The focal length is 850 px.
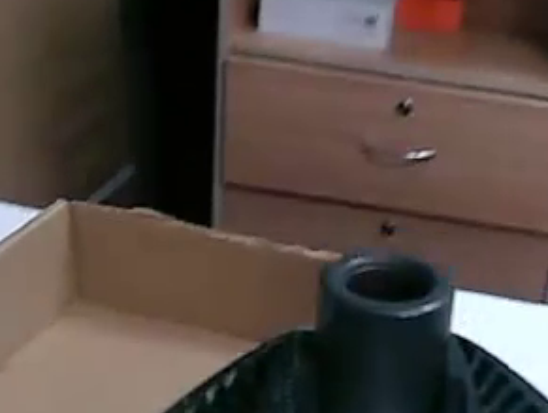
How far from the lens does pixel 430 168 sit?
119.6cm

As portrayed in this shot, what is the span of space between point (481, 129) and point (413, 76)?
0.389 feet

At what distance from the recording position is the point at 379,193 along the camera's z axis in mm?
1235

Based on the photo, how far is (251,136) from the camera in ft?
4.113

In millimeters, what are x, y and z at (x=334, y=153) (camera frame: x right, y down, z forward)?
(86, -76, 1228)

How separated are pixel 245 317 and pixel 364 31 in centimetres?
91.9

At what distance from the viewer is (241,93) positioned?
1230 mm

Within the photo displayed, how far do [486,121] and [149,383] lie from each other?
88.4 centimetres

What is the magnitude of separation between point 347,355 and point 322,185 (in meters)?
1.134

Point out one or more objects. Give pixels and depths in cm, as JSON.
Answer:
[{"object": "wooden cabinet", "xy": [407, 140], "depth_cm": 118.7}, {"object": "box", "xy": [70, 366], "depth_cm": 35.1}]

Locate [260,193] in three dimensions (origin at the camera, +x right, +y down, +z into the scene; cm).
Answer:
(-1.9, -2.0, 128.2)

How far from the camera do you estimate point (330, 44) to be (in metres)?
1.242

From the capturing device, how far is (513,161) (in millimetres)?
1153

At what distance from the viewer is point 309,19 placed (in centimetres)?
125.3

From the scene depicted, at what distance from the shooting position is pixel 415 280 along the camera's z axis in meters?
0.133

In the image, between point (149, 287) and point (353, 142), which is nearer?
point (149, 287)
